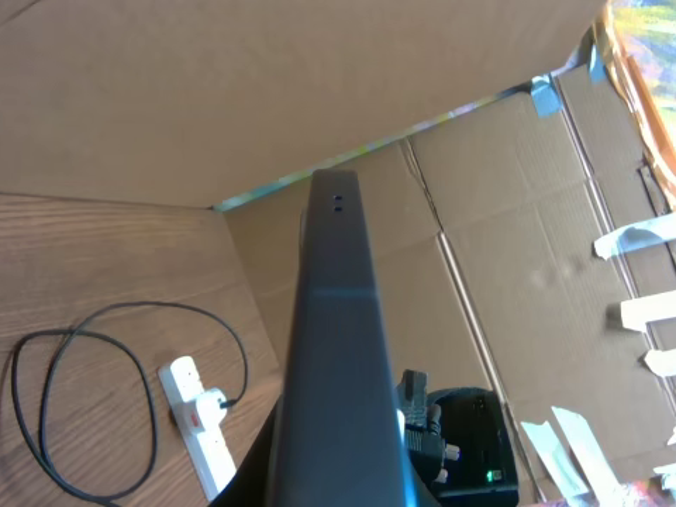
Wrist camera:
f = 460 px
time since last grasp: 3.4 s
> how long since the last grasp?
It's been 3.4 s since the last grasp.
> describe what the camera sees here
A tall dark panel seen edge-on stands in front of taped cardboard walls, with a looped black cord and a white power strip on a wood-grain surface to the left and a black device with a green light to the right.
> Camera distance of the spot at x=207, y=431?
62.8 cm
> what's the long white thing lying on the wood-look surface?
It's a power strip with a plug in it.
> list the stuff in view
A dark upright panel, a white power strip with a plug, a looped black cord, black connectors, a black device with a green light, cardboard walls, strips of tape and part of a colourful picture.
